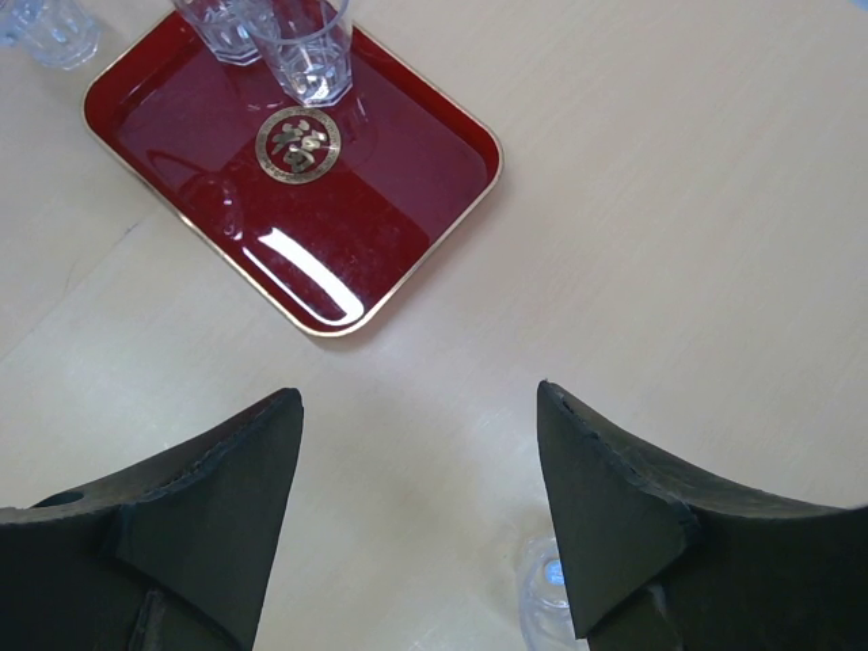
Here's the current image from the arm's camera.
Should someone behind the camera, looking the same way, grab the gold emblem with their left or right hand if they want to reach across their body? Right
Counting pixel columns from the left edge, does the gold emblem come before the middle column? Yes
